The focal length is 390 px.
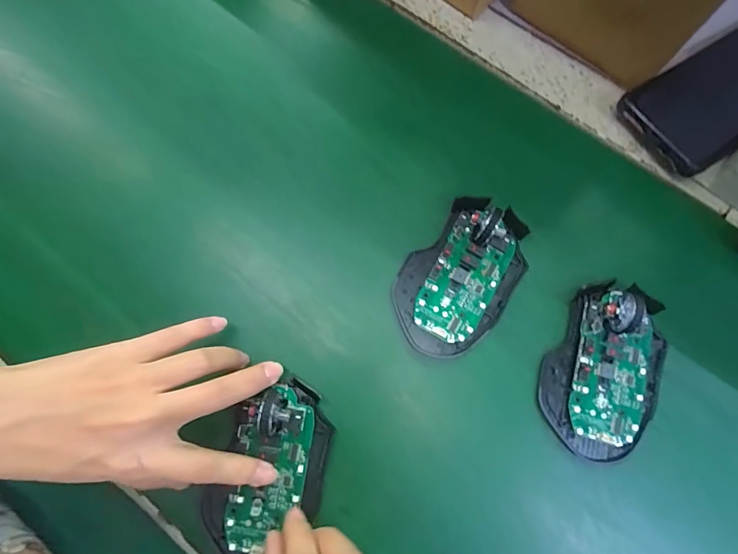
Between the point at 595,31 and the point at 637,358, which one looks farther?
the point at 595,31

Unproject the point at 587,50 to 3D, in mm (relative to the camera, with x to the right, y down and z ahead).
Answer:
(181, -188, 321)

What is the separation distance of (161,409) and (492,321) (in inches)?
8.19

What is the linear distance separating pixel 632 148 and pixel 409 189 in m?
0.293

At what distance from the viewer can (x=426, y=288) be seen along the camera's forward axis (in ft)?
0.887

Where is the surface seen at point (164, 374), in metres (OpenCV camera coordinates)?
(-0.111, 0.053, 0.211)

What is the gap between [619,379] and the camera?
0.256 metres

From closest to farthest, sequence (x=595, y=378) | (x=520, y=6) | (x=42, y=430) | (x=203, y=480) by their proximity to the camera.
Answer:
(x=42, y=430)
(x=203, y=480)
(x=595, y=378)
(x=520, y=6)

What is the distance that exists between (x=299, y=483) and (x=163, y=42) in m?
1.217

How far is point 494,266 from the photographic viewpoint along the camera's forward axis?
0.275 meters

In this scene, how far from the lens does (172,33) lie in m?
1.011

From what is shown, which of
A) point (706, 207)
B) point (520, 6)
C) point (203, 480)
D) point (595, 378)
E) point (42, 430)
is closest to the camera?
point (42, 430)

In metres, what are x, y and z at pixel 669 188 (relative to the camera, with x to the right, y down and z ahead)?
(0.237, -0.070, 0.306)

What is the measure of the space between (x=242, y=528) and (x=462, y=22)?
416 mm

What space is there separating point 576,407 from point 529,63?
0.271 metres

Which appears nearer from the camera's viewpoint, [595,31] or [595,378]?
[595,378]

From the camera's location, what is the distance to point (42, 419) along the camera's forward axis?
0.190 metres

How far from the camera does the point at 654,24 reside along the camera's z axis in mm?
281

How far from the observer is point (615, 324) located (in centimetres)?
25.4

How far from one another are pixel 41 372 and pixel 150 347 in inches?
1.94

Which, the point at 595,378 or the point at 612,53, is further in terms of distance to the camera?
the point at 612,53

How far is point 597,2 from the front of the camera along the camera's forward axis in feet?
0.966

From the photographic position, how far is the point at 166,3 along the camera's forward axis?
0.934 meters
